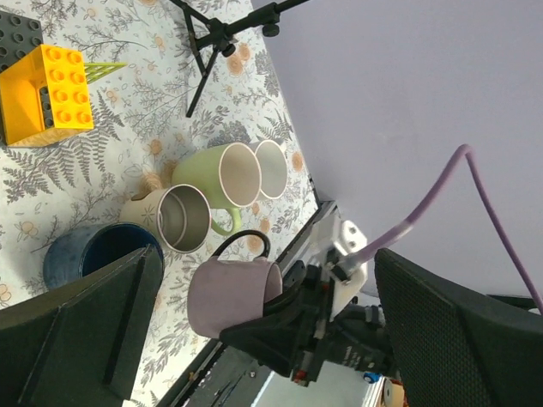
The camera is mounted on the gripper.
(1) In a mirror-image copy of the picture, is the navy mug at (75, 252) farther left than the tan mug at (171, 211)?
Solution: no
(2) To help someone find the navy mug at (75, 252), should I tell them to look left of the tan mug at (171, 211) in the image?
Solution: yes
